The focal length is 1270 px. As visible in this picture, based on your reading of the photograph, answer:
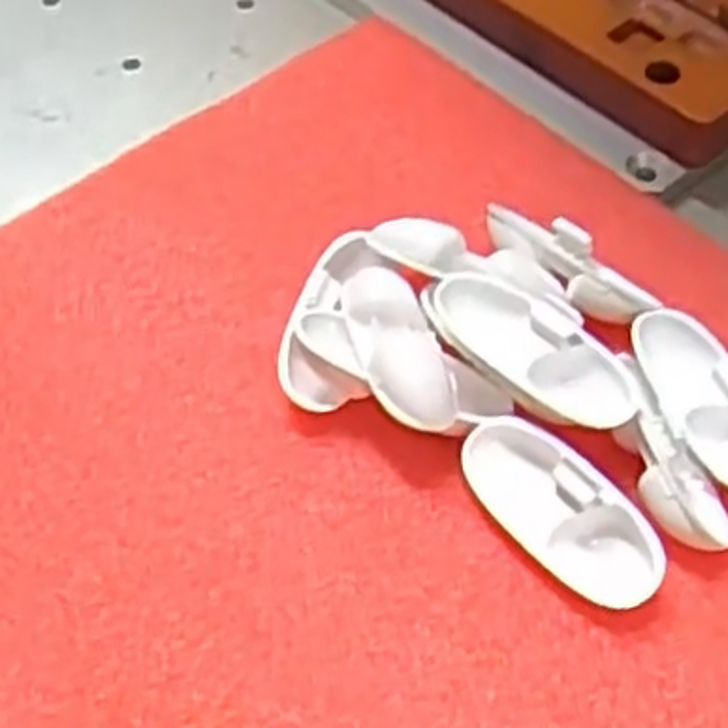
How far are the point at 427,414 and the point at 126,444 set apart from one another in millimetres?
83

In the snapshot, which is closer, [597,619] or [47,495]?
[597,619]

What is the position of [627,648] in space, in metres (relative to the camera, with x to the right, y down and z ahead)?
(0.061, 0.066, 0.294)

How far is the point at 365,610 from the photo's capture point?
0.303m

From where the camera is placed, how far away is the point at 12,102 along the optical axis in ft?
1.468

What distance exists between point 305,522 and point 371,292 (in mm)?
64

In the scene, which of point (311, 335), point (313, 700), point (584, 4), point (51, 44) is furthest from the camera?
point (51, 44)

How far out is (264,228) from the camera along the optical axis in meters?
0.380

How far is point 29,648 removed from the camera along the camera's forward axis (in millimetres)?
308

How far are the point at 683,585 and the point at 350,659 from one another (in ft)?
0.266

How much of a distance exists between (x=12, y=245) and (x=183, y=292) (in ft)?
0.184

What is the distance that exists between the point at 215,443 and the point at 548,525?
0.090m

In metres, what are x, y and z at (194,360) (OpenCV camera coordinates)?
(-0.046, -0.001, 0.352)

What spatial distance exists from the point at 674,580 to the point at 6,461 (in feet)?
0.573

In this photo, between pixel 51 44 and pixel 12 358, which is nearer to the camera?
pixel 12 358

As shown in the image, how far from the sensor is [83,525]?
0.326 metres

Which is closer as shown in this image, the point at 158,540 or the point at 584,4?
the point at 158,540

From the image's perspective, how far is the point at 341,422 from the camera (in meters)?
0.334

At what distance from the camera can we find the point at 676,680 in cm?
28.8

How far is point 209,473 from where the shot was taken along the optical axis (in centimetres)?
33.0

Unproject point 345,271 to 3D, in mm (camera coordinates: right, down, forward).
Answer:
(-5, -25, 350)

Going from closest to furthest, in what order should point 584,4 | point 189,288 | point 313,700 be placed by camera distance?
point 313,700
point 189,288
point 584,4

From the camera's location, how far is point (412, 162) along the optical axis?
1.277 ft
